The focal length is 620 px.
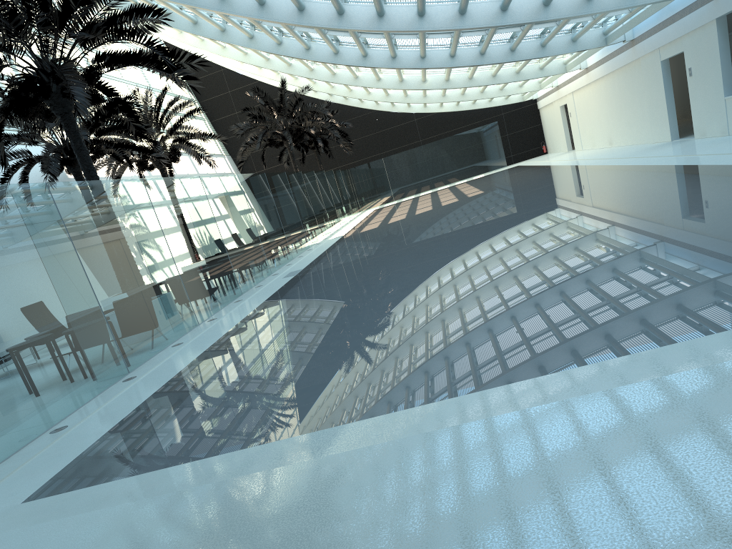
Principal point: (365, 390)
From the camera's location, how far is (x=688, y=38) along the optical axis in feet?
52.6

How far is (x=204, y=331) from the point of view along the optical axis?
1053cm

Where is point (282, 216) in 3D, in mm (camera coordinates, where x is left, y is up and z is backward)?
(2597, 5366, -19271)

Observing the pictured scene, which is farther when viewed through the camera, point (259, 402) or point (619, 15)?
point (619, 15)

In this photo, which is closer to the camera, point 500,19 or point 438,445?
point 438,445

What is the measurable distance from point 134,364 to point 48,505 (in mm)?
4542

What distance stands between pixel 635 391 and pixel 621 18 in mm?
18786

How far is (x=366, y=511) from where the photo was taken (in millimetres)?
3035

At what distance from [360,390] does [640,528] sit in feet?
9.69

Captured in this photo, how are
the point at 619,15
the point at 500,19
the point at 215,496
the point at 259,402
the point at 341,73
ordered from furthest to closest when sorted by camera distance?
the point at 341,73, the point at 619,15, the point at 500,19, the point at 259,402, the point at 215,496

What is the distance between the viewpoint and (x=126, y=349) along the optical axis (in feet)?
28.8

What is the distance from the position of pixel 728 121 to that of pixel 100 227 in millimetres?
14625

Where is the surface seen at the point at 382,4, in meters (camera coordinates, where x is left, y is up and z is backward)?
(-0.38, 8.67, -14.01)

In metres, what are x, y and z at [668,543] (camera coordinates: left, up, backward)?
(-1.06, -0.54, -2.18)

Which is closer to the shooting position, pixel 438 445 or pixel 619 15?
pixel 438 445

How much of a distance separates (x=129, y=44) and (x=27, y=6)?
26030 mm

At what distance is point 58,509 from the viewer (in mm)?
4445

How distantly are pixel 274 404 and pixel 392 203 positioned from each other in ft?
114

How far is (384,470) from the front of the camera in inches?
134

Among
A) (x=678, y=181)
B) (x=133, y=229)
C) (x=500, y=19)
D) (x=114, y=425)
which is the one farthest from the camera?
(x=500, y=19)

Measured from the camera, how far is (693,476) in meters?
2.51

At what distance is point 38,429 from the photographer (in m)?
6.71

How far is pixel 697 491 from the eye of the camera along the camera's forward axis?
7.90ft
